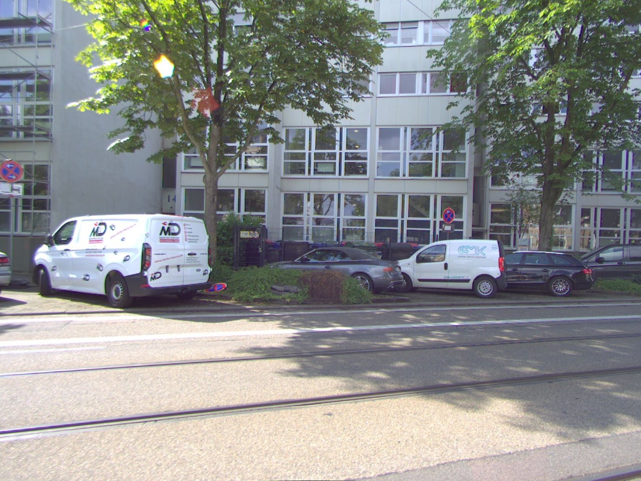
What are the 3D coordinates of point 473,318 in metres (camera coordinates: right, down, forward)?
(3.09, 1.51, 8.02)

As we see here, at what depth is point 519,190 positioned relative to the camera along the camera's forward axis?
25.5m

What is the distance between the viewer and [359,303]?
949cm

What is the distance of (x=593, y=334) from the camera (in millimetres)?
6642

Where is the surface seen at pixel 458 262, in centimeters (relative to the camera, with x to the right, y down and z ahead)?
(418, 64, 1205)

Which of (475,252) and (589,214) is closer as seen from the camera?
(475,252)

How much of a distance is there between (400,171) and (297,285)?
15024mm

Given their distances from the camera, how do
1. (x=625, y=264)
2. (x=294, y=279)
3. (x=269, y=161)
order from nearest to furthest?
(x=294, y=279)
(x=625, y=264)
(x=269, y=161)

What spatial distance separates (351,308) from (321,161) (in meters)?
16.1

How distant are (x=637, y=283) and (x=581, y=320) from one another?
8924 mm

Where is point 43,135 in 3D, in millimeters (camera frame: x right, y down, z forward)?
(-11130, -4047, 15739)

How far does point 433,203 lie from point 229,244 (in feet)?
40.1

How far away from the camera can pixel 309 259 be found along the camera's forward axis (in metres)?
11.9

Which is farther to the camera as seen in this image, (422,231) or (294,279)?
(422,231)

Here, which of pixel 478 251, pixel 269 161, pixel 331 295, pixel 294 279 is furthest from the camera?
pixel 269 161

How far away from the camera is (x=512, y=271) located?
13.5m

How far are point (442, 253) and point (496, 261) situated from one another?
5.00 feet

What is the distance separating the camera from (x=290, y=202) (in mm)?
26108

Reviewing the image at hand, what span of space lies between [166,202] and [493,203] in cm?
2257

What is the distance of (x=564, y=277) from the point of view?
508 inches

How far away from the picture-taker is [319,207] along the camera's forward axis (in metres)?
28.3

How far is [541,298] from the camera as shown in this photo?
11594mm

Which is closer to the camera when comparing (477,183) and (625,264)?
(625,264)
